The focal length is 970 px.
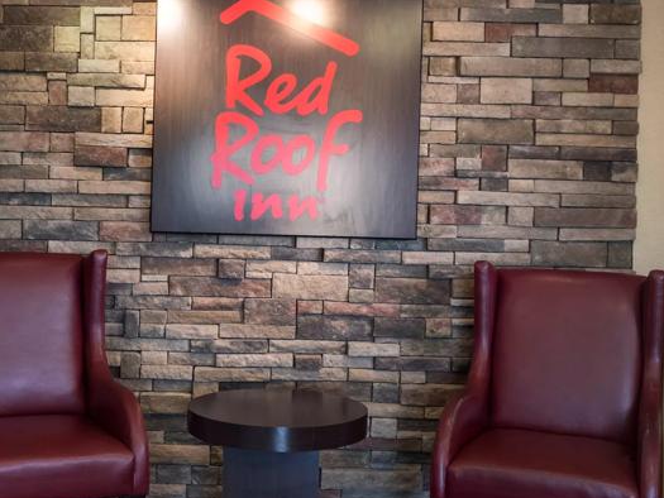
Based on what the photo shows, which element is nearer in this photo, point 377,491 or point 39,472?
point 39,472

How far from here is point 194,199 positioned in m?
3.79

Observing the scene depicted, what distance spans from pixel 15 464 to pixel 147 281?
3.50 ft

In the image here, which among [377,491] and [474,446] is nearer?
[474,446]

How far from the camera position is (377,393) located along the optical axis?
3912mm

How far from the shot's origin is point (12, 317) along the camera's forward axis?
3.49m

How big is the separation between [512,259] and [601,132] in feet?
2.03

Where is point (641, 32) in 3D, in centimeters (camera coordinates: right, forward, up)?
(124, 392, 87)

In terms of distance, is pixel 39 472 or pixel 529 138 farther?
pixel 529 138

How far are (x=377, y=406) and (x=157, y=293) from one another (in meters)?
0.98

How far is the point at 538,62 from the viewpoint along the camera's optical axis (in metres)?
3.88

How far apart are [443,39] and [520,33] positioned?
308 millimetres

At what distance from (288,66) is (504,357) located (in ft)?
4.50

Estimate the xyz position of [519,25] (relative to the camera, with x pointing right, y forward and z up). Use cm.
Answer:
(74, 387, 89)

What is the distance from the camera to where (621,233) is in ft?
12.9

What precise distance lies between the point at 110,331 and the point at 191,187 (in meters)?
0.66

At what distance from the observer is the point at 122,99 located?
3.79 m

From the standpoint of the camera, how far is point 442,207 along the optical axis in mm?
3886

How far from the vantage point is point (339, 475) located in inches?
154

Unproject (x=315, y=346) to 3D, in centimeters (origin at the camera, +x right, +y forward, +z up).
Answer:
(-7, 389, -39)

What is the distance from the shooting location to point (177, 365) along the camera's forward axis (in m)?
3.87
